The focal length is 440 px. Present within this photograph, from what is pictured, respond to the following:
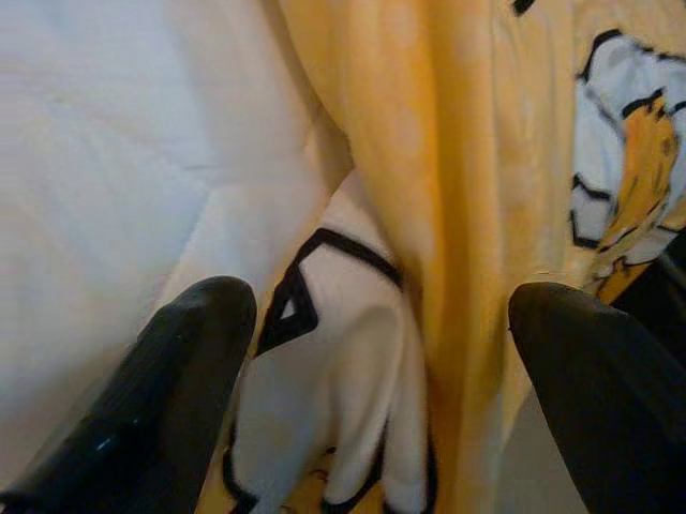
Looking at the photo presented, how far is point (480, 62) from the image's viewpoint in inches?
3.83

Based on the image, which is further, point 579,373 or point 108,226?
point 108,226

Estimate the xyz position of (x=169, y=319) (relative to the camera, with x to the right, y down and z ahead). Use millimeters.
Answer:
(-31, 10, 76)

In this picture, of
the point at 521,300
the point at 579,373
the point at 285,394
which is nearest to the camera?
the point at 579,373

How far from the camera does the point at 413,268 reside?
0.364 ft

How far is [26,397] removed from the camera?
9.4cm

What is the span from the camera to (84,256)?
101 millimetres

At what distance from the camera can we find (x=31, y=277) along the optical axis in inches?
3.73

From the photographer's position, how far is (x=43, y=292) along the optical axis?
0.096 metres

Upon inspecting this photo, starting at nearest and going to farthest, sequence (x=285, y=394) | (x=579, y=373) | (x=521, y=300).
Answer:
(x=579, y=373), (x=521, y=300), (x=285, y=394)

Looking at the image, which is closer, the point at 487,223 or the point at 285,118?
the point at 487,223

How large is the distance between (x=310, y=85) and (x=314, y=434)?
106mm

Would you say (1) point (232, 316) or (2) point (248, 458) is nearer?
(1) point (232, 316)

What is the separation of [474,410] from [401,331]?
0.028 m

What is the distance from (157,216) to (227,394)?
51mm

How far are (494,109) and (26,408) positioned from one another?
0.124m

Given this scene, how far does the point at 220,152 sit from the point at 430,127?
0.197ft

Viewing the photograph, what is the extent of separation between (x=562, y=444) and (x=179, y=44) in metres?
0.137

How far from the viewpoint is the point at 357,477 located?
4.51 inches

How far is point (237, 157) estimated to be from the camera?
0.127 m

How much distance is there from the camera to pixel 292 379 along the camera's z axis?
0.379ft

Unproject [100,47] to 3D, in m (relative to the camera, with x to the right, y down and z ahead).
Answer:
(-0.064, -0.055, 0.112)

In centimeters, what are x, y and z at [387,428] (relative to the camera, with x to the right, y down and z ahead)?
(1.0, 4.3, 11.2)
